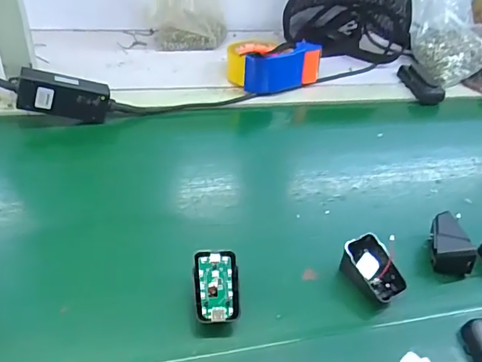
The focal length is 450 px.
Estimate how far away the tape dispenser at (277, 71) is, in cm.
77.2
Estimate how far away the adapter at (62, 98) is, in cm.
61.2
